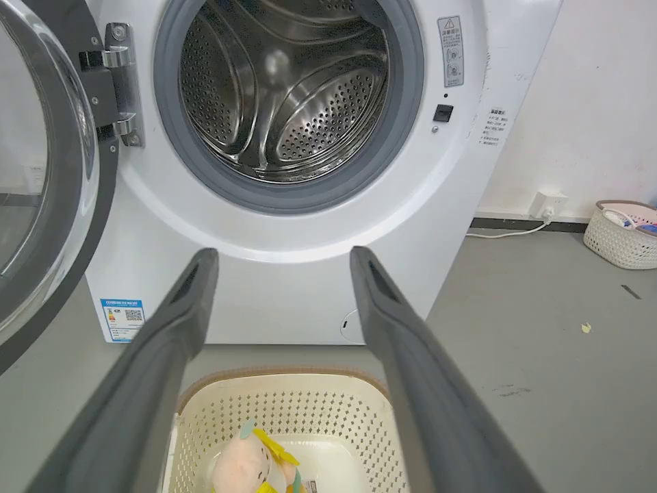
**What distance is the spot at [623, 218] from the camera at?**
1158mm

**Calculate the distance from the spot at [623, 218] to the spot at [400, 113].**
1126mm

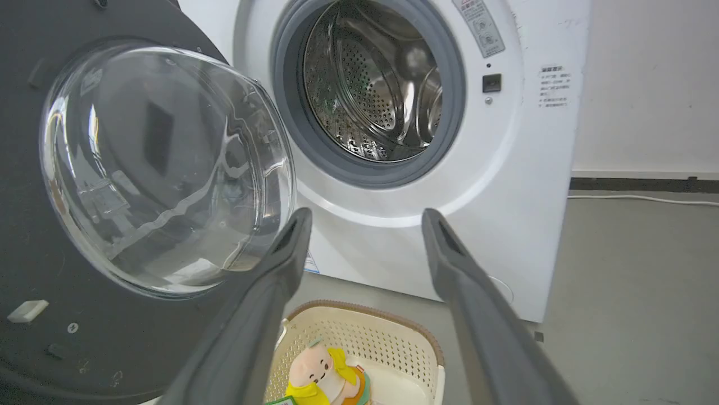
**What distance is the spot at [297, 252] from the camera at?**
90mm

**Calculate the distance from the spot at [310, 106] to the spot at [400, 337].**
481mm

